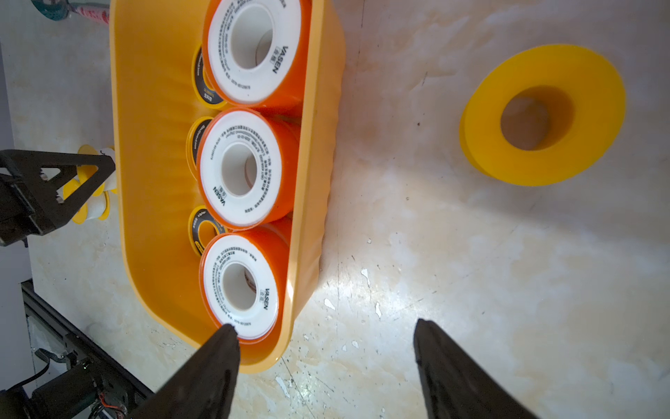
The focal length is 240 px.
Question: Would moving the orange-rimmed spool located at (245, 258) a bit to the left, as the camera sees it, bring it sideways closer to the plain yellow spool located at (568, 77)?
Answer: No.

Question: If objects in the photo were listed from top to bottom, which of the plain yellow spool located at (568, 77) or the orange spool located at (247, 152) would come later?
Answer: The orange spool.

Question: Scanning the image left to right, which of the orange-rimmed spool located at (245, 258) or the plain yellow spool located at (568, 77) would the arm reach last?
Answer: The plain yellow spool.

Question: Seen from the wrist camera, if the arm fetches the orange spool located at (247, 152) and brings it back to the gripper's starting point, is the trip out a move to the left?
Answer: Yes.

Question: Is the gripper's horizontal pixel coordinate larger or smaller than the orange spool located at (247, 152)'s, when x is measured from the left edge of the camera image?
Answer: Larger.

